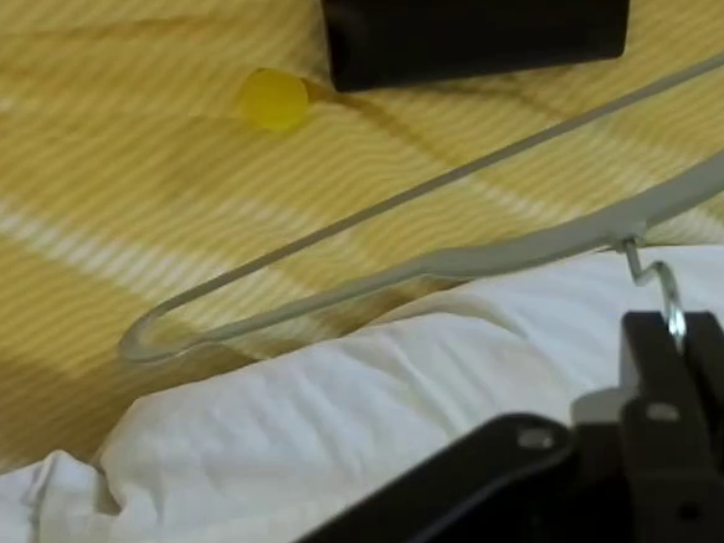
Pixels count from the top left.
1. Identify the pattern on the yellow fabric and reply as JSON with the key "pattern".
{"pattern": "striped"}
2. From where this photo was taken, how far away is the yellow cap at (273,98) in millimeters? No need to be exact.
474 millimetres
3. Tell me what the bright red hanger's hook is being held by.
The hanger is grey, not bright red, and its metal hook is held by the black gripper.
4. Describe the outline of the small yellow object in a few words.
Round, like a circle
